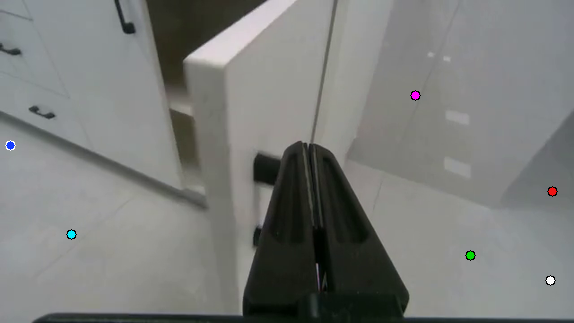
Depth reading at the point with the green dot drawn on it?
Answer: The point with the green dot drawn on it sits about 99.0 centimeters away.
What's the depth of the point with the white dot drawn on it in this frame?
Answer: 94.4 centimeters or so.
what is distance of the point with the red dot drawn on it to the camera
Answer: Somewhere near 129.3 centimeters.
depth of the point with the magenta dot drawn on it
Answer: About 101.4 centimeters.
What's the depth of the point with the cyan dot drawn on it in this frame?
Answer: Roughly 93.0 centimeters.
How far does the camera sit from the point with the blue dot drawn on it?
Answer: I'd say 124.5 centimeters.
